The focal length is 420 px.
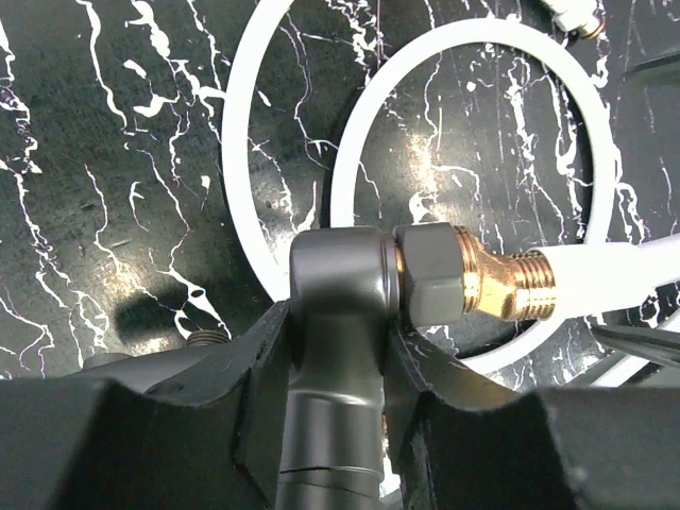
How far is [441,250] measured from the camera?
0.107m

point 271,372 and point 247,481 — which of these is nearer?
point 247,481

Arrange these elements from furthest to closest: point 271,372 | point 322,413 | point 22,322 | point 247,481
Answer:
1. point 22,322
2. point 322,413
3. point 271,372
4. point 247,481

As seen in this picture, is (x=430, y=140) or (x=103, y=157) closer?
(x=103, y=157)

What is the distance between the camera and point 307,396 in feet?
0.427

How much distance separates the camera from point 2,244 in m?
0.210

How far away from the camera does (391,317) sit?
0.371ft

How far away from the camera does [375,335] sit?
11.6cm

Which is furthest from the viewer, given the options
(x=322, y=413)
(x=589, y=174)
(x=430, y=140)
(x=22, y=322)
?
(x=589, y=174)

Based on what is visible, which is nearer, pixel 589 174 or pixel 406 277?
pixel 406 277

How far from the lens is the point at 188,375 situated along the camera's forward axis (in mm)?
82

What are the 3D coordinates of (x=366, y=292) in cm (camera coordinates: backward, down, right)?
(-10.7, 0.9, 0.6)

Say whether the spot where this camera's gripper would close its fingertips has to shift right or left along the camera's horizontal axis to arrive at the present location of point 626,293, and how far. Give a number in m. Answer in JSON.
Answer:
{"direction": "right", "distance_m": 0.083}

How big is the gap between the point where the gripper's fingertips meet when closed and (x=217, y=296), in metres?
0.123

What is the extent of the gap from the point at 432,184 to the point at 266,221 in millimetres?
117

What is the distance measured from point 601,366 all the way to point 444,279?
342 millimetres

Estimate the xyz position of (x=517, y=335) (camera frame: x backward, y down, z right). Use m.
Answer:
(-0.327, 0.060, 0.140)

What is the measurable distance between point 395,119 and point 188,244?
0.499 ft

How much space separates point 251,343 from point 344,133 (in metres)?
0.177

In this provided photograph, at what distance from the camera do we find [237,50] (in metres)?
0.233

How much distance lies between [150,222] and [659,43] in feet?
1.342

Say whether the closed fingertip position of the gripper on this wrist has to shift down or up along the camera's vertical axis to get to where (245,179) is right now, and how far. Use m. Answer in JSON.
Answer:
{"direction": "up", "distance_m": 0.065}

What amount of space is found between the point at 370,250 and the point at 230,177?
0.150 m

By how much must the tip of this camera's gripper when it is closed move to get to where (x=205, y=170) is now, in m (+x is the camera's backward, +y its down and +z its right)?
(-0.088, -0.070, -0.076)

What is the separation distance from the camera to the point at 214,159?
23.8 centimetres

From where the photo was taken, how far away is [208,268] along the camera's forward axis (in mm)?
245

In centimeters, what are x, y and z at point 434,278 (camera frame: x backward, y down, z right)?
(-10.4, 0.5, 2.3)
